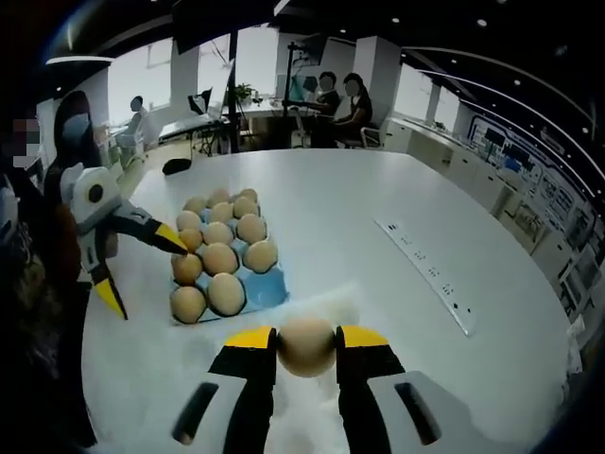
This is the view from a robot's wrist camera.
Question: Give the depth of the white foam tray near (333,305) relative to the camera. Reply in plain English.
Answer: I'd estimate 208 millimetres.

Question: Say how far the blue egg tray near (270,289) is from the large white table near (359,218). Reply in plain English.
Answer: I get 248 millimetres.

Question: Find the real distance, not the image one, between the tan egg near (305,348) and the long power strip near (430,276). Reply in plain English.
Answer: Roughly 287 millimetres in a straight line.

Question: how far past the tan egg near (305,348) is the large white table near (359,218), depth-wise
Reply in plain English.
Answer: By about 296 millimetres.

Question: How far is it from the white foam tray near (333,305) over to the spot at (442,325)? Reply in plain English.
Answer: approx 179 millimetres

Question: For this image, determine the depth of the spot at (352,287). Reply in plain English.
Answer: Depth: 227 millimetres.

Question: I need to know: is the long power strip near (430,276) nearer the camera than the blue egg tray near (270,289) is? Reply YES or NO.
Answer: NO.

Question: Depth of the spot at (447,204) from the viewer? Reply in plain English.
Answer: That's 524 millimetres.

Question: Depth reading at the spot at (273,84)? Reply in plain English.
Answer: Somewhere near 3398 millimetres.

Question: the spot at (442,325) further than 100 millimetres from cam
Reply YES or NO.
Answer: YES.

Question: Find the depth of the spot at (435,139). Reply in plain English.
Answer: That's 2264 millimetres.

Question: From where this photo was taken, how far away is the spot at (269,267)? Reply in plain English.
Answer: It's roughly 240 millimetres from the lens.

